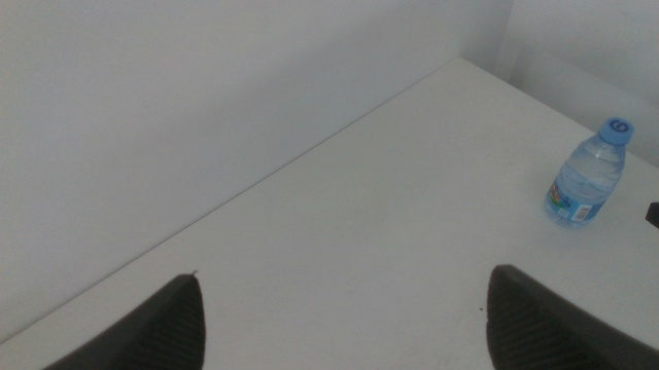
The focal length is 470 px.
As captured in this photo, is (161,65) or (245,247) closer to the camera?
(161,65)

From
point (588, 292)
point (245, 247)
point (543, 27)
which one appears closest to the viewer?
point (588, 292)

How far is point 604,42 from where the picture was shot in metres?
0.78

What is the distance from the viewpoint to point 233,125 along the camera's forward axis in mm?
599

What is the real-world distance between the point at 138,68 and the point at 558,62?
74.1 centimetres

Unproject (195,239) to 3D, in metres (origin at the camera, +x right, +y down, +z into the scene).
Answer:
(-0.188, 0.077, 0.655)

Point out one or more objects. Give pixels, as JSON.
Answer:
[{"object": "water bottle", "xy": [585, 176]}]

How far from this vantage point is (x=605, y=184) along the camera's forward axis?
0.53 m

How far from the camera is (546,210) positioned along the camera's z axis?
2.047 feet

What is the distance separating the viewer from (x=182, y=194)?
0.62 m

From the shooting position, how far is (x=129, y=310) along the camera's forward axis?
23.22 inches

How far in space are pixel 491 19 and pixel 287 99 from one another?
46.5 centimetres

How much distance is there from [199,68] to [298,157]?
0.26m

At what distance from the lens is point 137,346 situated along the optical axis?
0.09 metres

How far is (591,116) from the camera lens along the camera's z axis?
0.87m

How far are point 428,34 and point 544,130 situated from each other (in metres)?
0.24

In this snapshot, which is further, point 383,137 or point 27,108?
point 383,137

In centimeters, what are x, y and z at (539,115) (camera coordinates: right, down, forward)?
(33.6, -11.2, 75.0)
